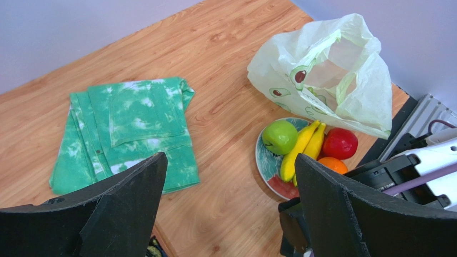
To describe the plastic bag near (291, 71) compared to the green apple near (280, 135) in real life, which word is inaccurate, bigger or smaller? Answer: smaller
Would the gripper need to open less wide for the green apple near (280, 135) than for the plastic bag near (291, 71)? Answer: yes
